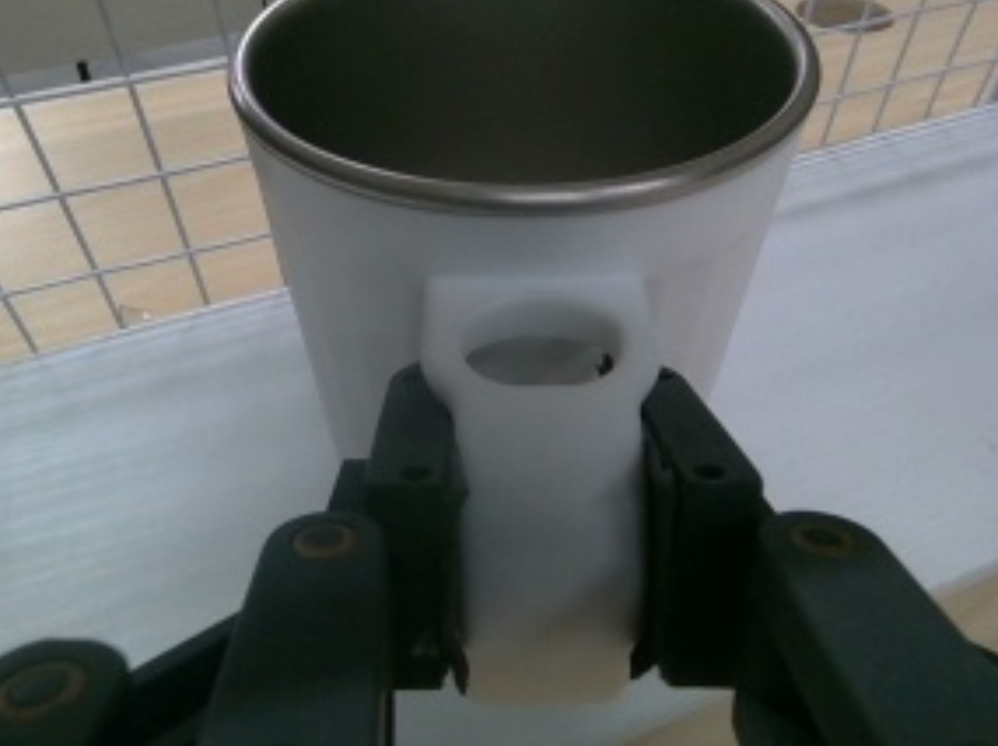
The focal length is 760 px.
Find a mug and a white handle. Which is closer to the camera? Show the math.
Mug: at (523, 113), depth ≈ 17.7 cm
White handle: at (565, 506), depth ≈ 7.5 cm
Comparison: 7.5 < 17.7
Answer: white handle
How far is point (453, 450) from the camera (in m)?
0.079
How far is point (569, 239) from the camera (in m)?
0.083
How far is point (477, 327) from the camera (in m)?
0.084
